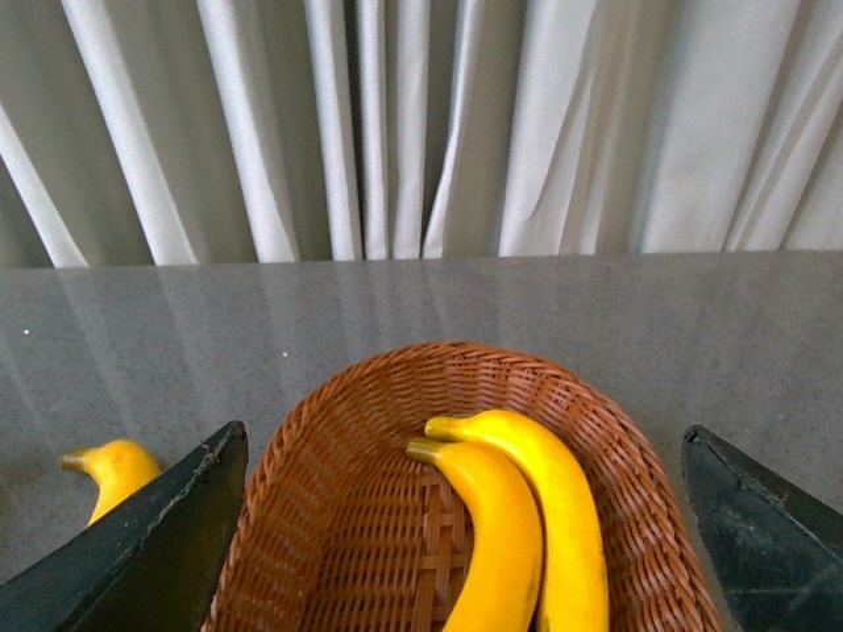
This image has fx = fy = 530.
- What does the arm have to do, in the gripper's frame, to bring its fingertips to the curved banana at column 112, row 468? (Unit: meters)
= 0.220 to the left, 0.195 down, 0.181 forward
